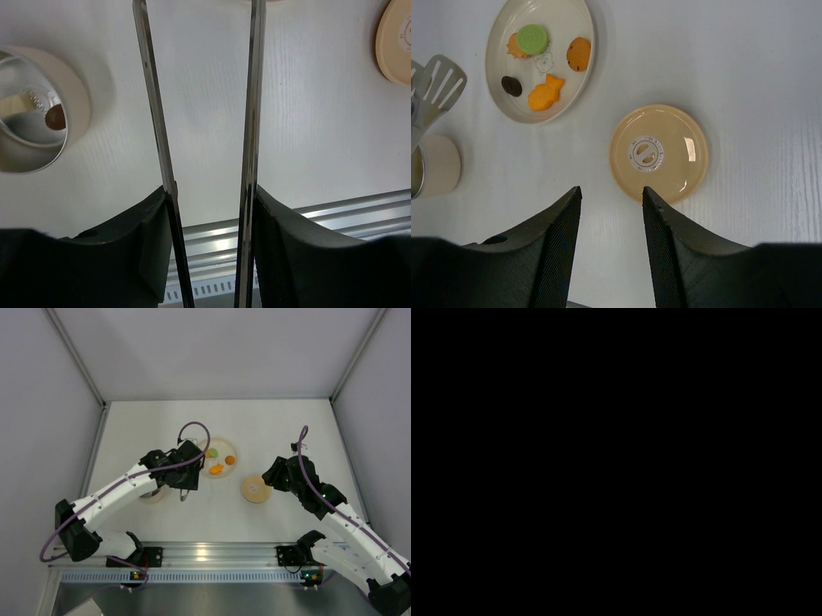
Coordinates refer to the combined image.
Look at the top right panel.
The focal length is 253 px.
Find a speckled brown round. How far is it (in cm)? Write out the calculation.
Pixel: (578, 53)
Endpoints: (575, 70), (580, 37)
Apparent span = √((580 − 575)² + (70 − 37)²) = 33 px
Real span ≈ 4.2 cm
Depth = focal length × real span / apparent span = 253 × 4.2 / 33 = 32.2 cm
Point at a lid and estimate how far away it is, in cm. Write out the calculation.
Pixel: (658, 153)
Endpoints: (610, 154), (708, 154)
Apparent span = 708 − 610 = 98 px
Real span ≈ 11.4 cm
Depth = focal length × real span / apparent span = 253 × 11.4 / 98 = 29.4 cm
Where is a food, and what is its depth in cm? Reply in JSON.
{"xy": [545, 93], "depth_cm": 34.6}
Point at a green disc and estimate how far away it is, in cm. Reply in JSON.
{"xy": [533, 39], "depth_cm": 35.0}
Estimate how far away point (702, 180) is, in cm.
26.2
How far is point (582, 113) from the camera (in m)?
0.34
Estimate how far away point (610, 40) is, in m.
0.32
